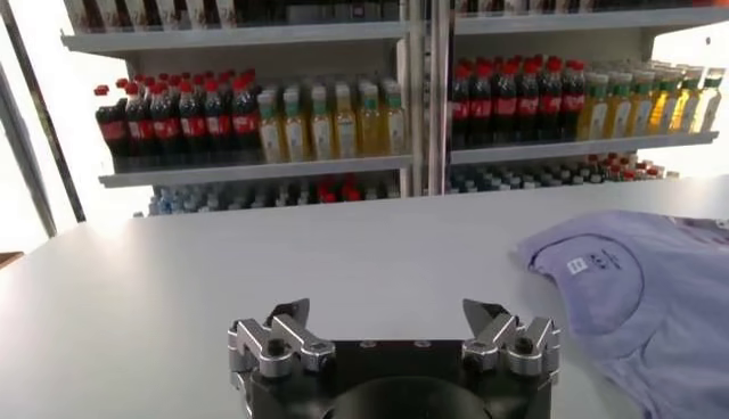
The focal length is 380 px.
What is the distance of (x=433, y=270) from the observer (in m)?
0.409

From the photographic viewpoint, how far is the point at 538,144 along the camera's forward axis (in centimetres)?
113.8

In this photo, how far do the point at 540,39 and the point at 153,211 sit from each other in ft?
4.893

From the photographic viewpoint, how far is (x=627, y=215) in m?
0.391

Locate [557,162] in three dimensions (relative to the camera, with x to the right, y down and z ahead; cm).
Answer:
(73.5, -20.3, 142.3)

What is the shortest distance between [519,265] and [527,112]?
0.852 metres

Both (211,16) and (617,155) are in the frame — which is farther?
(617,155)

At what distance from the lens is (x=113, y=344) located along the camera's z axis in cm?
32.2

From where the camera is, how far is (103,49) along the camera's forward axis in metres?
0.975

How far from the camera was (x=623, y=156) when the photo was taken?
137.4cm

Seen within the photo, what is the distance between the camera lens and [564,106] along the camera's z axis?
1124mm

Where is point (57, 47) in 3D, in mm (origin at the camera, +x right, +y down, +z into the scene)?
(-1216, -666, 1476)

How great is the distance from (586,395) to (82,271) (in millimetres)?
515

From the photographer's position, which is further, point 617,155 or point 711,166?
point 711,166

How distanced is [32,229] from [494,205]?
7.051 ft

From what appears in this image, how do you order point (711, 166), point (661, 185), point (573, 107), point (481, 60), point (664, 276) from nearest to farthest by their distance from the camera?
point (664, 276) → point (661, 185) → point (573, 107) → point (481, 60) → point (711, 166)

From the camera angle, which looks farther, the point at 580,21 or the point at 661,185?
the point at 580,21

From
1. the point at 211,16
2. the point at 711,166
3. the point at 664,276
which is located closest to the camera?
the point at 664,276

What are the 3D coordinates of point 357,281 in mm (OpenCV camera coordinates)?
(-8, 69, 395)

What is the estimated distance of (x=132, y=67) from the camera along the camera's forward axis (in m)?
1.279

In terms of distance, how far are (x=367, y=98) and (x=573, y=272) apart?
84.7 centimetres

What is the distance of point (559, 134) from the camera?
116.3cm

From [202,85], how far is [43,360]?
899mm
